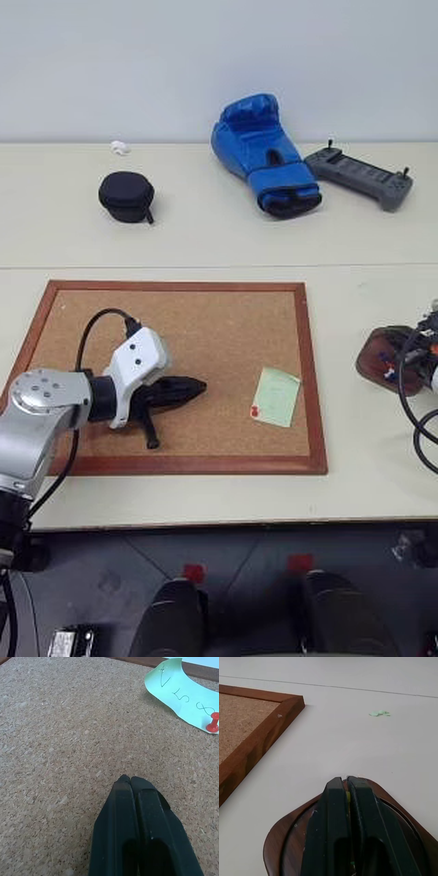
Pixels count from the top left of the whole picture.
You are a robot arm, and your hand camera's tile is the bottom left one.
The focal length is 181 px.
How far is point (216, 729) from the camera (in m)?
0.125
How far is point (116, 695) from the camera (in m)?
0.151
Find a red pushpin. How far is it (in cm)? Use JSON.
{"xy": [215, 723], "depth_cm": 12.3}
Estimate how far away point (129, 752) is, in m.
0.118
